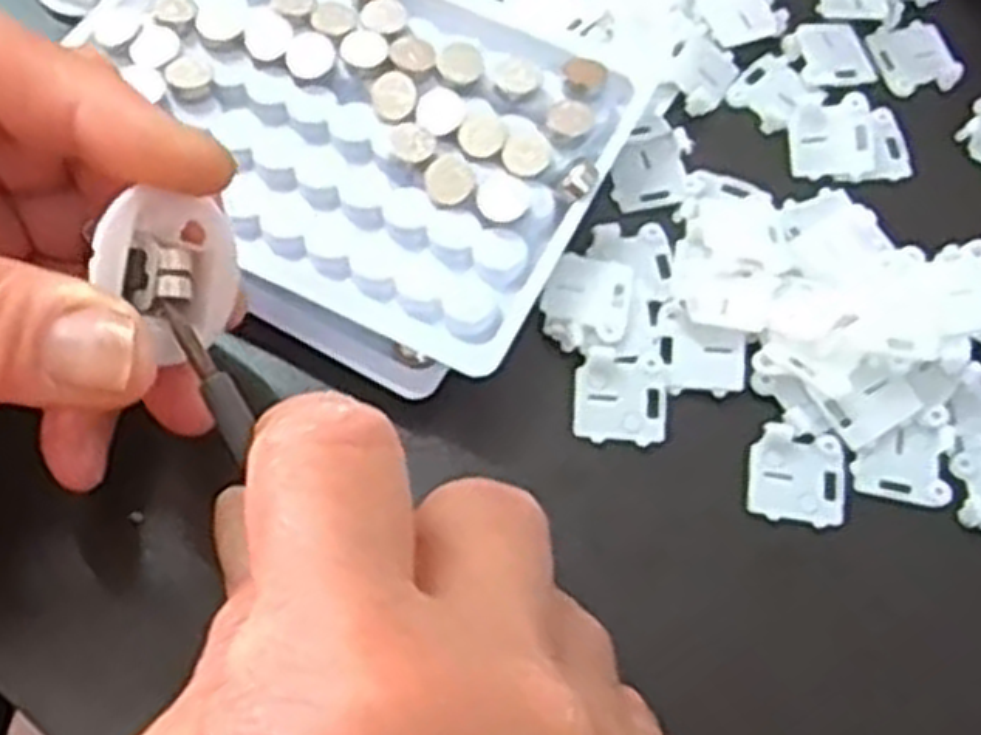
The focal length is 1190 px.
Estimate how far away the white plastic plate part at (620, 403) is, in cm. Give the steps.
Endpoints: (600, 347), (600, 443)
Real size ~ 2.2 cm
Size in pixels = 443 - 347 = 96 px
Depth = focal length * real size / size in pixels = 1190 * 2.2 / 96 = 27.3 cm
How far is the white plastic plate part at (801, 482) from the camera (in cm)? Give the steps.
Endpoints: (789, 424), (790, 521)
Real size ~ 2.1 cm
Size in pixels = sqrt((790 - 789)**2 + (521 - 424)**2) = 97 px
Depth = focal length * real size / size in pixels = 1190 * 2.1 / 97 = 25.8 cm
